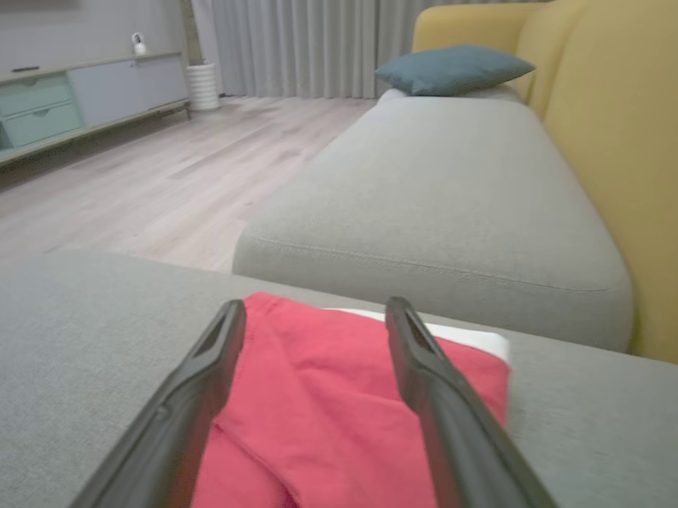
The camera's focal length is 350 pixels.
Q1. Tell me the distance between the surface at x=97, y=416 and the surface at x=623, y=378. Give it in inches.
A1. 14.9 in.

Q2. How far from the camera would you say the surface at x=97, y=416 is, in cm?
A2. 21.4 cm.

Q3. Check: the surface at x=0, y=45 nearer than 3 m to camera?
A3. Yep.

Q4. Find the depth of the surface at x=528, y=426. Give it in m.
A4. 0.217 m.

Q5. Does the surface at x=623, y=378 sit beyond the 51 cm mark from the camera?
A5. Nope.

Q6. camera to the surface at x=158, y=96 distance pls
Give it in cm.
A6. 254.7 cm.

